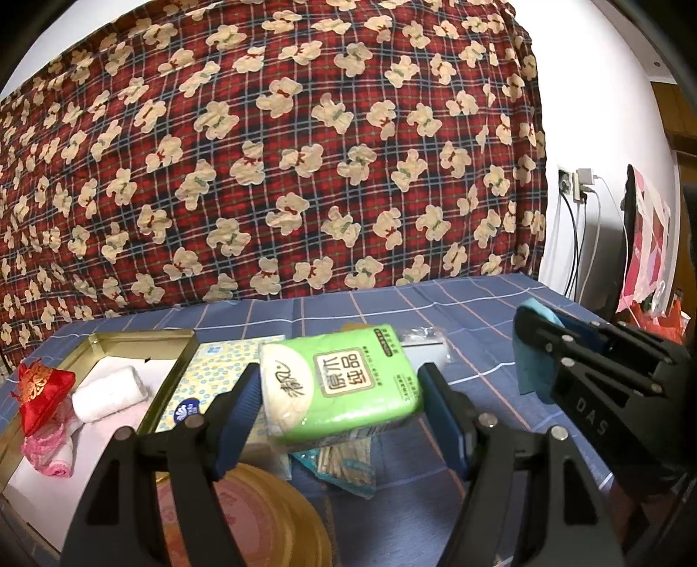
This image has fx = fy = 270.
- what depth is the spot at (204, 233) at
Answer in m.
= 0.406
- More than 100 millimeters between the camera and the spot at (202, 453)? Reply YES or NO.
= NO
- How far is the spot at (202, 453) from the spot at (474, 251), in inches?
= 23.7
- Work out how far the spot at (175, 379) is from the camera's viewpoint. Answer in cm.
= 19.1
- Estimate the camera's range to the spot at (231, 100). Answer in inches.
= 12.6
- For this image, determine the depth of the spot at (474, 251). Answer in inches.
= 21.1
